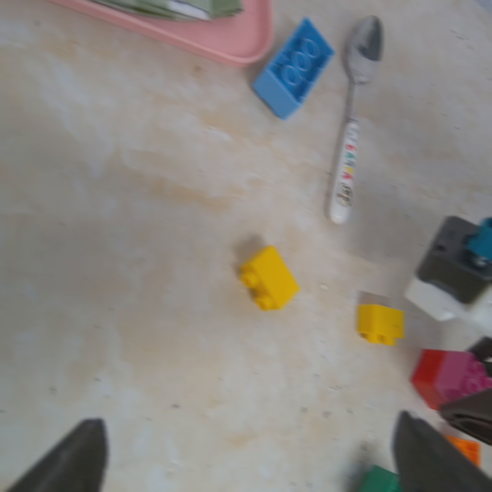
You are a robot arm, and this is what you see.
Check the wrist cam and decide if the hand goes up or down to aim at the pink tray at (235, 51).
up

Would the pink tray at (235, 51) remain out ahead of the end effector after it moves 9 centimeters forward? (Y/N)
Y.

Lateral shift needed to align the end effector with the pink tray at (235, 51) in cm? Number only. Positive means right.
-0.5

